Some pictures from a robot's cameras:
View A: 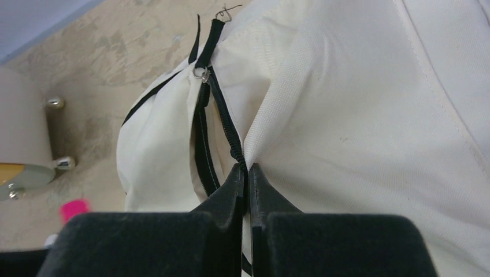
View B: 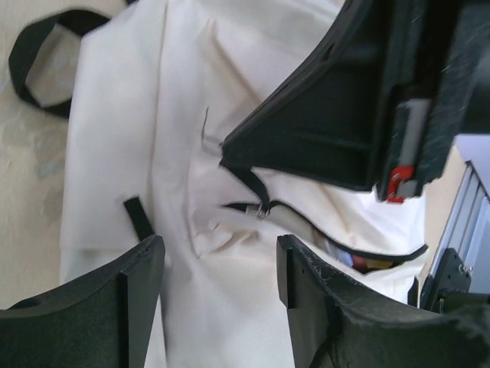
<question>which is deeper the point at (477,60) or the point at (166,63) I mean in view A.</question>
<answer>the point at (166,63)</answer>
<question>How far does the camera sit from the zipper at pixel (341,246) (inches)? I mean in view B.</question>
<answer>9.9 inches</answer>
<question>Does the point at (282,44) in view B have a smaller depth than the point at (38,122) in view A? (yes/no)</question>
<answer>yes</answer>
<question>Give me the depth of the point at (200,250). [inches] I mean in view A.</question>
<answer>1.3 inches</answer>
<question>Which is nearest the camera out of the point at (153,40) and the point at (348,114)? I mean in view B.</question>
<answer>the point at (348,114)</answer>
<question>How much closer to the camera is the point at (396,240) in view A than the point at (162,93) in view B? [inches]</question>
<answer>7.3 inches</answer>
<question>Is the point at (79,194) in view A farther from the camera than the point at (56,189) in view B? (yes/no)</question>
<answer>yes</answer>
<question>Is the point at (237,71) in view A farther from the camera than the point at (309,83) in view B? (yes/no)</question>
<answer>yes</answer>
